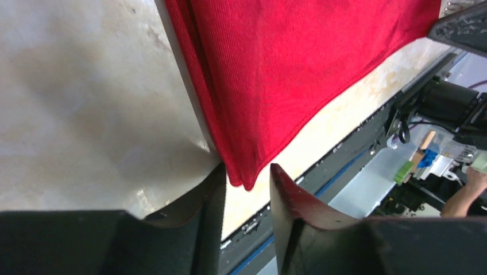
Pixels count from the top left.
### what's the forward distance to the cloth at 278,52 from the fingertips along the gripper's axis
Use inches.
Around 1.5 inches.

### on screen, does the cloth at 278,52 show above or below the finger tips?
Above.

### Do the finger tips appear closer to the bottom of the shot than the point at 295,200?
No.

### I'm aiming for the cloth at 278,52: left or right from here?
Right.

